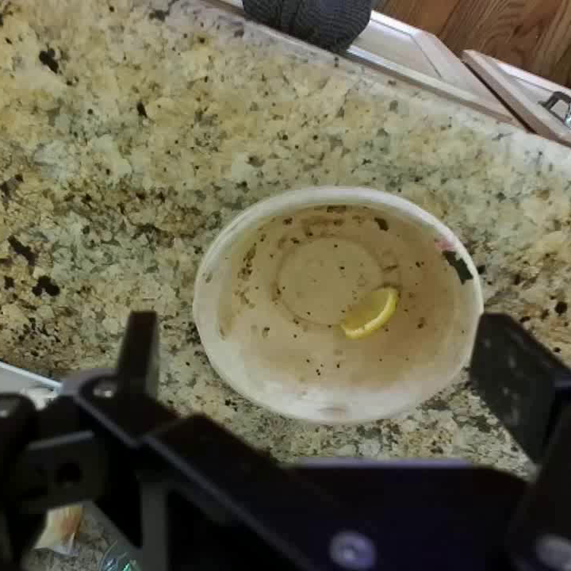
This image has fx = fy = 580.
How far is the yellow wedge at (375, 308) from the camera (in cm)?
46.9
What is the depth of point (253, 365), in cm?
48.5
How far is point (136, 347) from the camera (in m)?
0.14
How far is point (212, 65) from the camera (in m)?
0.42
